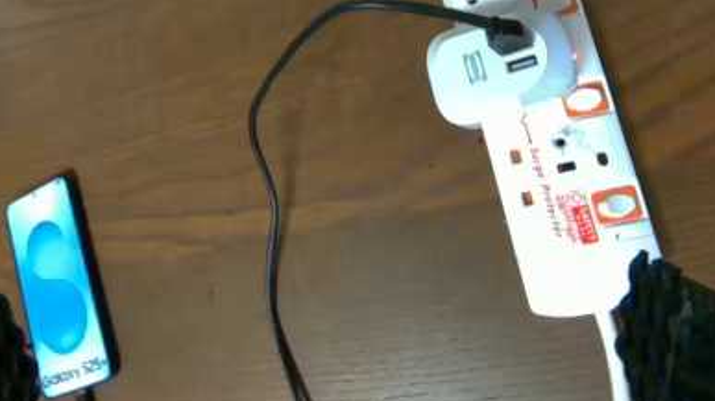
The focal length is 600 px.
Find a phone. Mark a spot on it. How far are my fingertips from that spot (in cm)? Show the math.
Where the fingertips would meet: pixel (303, 341), depth ≈ 9.5 cm
Phone: pixel (71, 326), depth ≈ 44.8 cm
Ahead = object depth − fingertip depth = 44.8 − 9.5 = 35.3 cm
Right of the fingertips ≈ -17.5 cm
Down from the fingertips ≈ 11.9 cm
Distance = √(ahead² + right² + down²) = √(35.3² + (-17.5)² + 11.9²) = 41.2 cm
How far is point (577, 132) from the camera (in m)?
0.30
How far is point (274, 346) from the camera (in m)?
0.38
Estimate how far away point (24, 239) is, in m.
0.48
